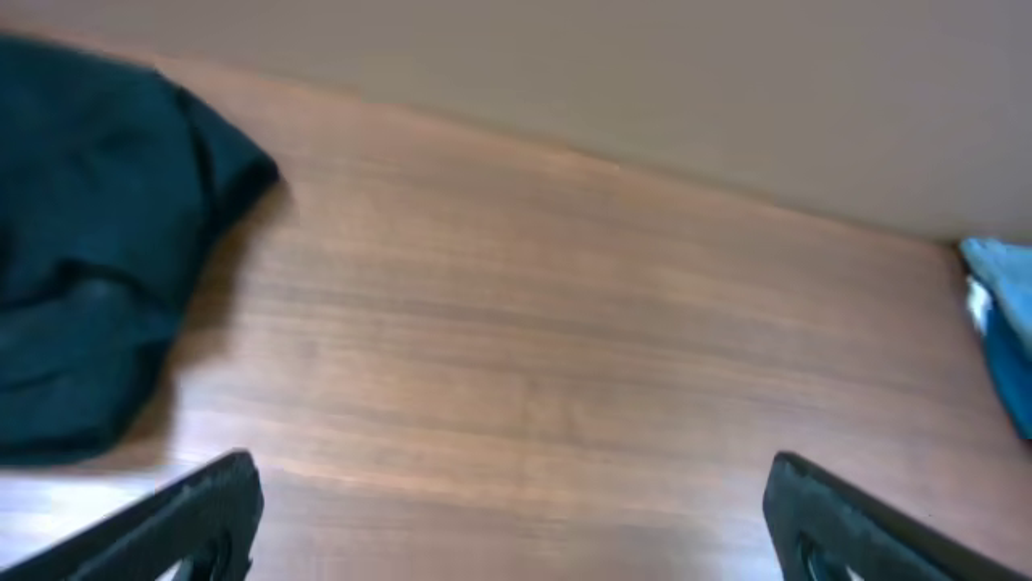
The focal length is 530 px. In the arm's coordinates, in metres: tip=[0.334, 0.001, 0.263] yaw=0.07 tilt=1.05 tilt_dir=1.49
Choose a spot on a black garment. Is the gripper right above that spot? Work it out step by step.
Black garment: at (97, 242)
Spot straight below the gripper: (397, 580)
Error right in the image ≈ -0.208 m
Error up in the image ≈ 0.170 m
Image right, in the arm's axes = (cos(yaw), sin(yaw)) = (cos(0.07), sin(0.07)) = (0.998, 0.070)
Image up, in the arm's axes = (-sin(yaw), cos(yaw)) = (-0.070, 0.998)
Move = error right × image right + error up × image up = -0.208 × (0.998, 0.070) + 0.170 × (-0.070, 0.998) = (-0.219, 0.155) m
Target = tip + move = (0.334, 0.001) + (-0.219, 0.155) = (0.115, 0.156) m
Length of the move = √((-0.219)² + 0.155²) = 0.268 m
Lined up (within 0.02 m)? 0.268 ≥ 0.02, so no
